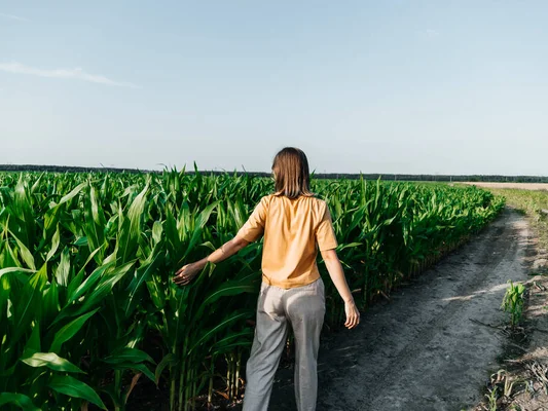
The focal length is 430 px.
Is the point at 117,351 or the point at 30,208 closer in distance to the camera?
the point at 117,351

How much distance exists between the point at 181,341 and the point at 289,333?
1.58m

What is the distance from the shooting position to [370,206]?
19.2 ft

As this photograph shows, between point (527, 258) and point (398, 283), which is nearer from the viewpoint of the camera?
point (398, 283)

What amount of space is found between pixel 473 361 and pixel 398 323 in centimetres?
116

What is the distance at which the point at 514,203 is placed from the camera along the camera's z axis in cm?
2832

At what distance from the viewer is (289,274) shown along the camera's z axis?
2.74 metres

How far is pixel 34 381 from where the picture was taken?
1857 mm

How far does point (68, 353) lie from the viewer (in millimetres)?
2193

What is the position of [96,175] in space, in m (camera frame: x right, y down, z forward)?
(-4.39, -0.75, 10.65)

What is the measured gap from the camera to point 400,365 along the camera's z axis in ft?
14.2

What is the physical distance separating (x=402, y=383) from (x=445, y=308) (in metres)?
2.57

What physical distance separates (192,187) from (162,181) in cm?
73

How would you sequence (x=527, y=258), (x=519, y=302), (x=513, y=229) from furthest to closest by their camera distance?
(x=513, y=229) > (x=527, y=258) > (x=519, y=302)

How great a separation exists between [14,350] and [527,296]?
23.6ft

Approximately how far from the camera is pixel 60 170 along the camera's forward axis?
48.5 metres

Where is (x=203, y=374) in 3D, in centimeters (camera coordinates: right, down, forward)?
(-51, 122, 311)

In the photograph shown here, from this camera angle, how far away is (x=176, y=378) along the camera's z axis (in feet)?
10.1

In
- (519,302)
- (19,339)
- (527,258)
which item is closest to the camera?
(19,339)

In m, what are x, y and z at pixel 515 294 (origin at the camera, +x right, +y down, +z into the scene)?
(2.96, 1.09, 5.28)

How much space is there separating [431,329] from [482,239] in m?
8.86

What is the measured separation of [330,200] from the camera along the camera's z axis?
564cm
